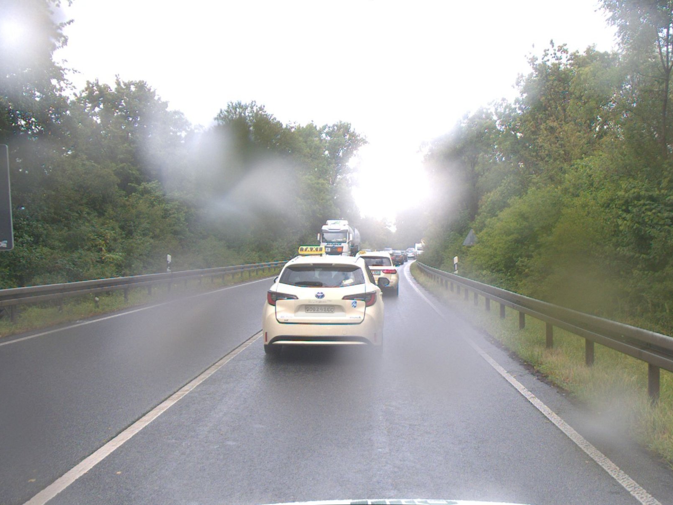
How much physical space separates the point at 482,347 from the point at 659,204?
5810 mm

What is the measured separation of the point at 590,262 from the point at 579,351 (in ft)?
27.2

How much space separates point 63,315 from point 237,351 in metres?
6.53

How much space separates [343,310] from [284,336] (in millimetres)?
836

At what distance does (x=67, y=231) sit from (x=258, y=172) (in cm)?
3171

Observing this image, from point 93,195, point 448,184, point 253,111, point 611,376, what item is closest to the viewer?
point 611,376

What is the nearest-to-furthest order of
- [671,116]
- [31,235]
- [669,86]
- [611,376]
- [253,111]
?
1. [611,376]
2. [669,86]
3. [671,116]
4. [31,235]
5. [253,111]

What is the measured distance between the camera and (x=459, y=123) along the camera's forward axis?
50.3m

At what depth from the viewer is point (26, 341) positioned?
11.6m

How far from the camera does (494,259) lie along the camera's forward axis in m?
25.8

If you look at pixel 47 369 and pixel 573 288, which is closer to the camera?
pixel 47 369

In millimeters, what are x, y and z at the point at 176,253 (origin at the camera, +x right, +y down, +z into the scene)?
(-6729, 22, 28897)

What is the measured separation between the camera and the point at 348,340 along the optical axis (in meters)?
8.99

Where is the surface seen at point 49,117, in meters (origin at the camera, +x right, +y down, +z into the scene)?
(-8.42, -3.77, 20.32)

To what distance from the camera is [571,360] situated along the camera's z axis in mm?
8900

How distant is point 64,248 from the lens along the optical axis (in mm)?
22402

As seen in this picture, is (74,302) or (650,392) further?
(74,302)

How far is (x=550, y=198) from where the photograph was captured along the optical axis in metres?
22.7

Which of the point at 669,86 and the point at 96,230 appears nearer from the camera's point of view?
the point at 669,86

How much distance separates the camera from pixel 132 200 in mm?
32756

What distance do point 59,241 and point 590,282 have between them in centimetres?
1624

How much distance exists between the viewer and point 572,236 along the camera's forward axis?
17152mm

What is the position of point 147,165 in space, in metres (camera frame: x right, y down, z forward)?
(-10.08, -4.41, 36.68)
